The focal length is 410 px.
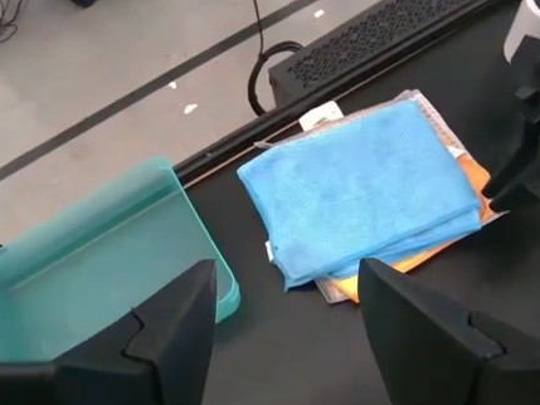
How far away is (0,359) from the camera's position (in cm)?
39.5

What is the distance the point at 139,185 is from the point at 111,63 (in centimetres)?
173.2

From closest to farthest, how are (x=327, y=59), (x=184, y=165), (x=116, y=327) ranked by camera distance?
(x=116, y=327)
(x=184, y=165)
(x=327, y=59)

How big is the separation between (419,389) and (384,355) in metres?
0.015

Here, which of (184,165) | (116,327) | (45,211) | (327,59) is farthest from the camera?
(45,211)

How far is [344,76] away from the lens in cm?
52.6

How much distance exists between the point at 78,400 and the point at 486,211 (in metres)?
0.438

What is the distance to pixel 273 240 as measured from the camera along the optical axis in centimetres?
41.2

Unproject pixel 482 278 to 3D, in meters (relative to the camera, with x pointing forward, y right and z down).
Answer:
(0.395, 0.203, 0.073)

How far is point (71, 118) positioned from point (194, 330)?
1.988 metres

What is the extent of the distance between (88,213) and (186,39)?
1.683 metres

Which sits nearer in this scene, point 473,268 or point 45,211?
point 473,268

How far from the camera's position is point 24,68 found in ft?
6.687

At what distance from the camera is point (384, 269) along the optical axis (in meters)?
0.098

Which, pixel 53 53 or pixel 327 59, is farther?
pixel 53 53

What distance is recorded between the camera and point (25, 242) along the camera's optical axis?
1.459ft

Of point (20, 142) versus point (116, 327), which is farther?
point (20, 142)

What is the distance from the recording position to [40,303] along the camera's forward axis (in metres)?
0.456

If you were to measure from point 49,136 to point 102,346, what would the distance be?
1999 millimetres

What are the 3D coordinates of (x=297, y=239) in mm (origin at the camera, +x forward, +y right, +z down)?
(403, 27, 37)

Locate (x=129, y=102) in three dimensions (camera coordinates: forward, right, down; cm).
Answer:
(179.7, -63.1, -44.7)

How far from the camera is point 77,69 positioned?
196.2cm

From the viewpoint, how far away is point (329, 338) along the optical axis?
1.288 ft
